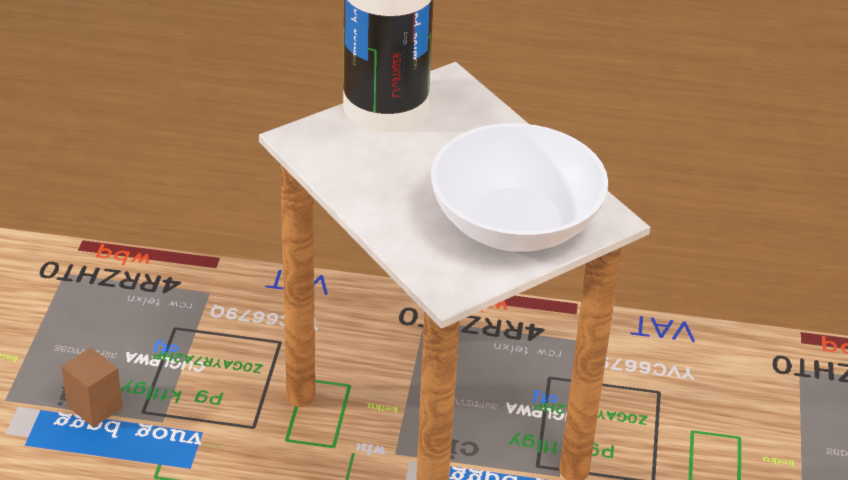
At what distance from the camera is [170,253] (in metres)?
1.405

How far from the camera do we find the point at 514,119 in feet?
3.795

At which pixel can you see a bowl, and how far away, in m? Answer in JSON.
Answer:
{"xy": [518, 185], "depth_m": 1.095}

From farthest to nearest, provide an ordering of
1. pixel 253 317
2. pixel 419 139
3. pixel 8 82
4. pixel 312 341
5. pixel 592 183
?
1. pixel 8 82
2. pixel 253 317
3. pixel 312 341
4. pixel 419 139
5. pixel 592 183

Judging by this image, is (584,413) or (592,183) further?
(584,413)

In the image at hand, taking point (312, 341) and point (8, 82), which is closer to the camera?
point (312, 341)

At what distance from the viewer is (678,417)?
50.56 inches

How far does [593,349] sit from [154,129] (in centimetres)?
175.0

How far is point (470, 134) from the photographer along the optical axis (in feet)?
3.553

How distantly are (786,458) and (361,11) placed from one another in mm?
467

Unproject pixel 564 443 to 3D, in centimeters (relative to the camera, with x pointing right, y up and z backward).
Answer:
(10.0, -14.5, -121.7)

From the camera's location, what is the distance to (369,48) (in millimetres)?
1100

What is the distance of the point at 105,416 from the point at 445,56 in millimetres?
1790

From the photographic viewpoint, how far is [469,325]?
1.352 metres

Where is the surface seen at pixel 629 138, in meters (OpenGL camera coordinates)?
(0.339, 0.168, -2.810)

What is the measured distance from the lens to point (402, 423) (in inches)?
50.00

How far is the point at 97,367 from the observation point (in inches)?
48.98

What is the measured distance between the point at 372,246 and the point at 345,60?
0.145 metres
